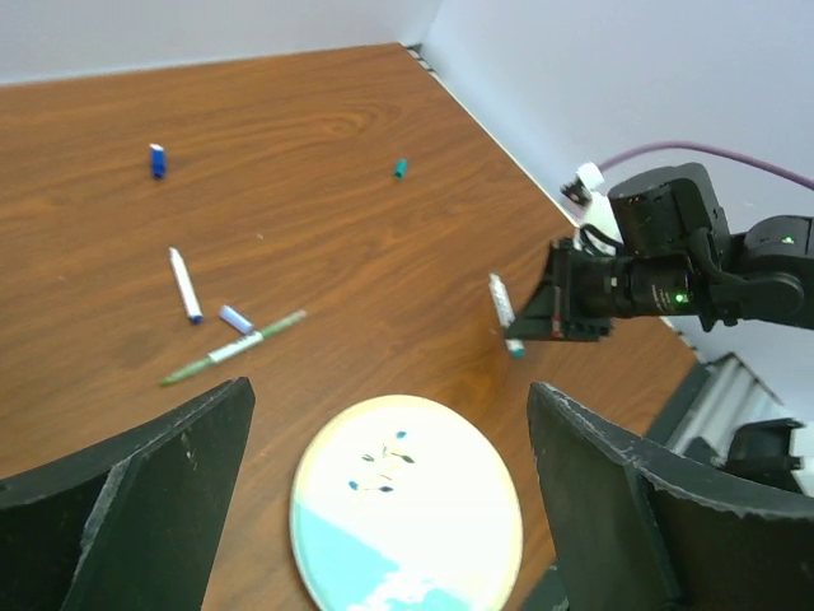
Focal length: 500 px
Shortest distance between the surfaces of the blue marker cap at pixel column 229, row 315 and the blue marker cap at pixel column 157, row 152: 0.17m
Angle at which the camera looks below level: 50°
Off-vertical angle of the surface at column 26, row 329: 90°
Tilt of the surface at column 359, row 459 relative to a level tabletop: 1°
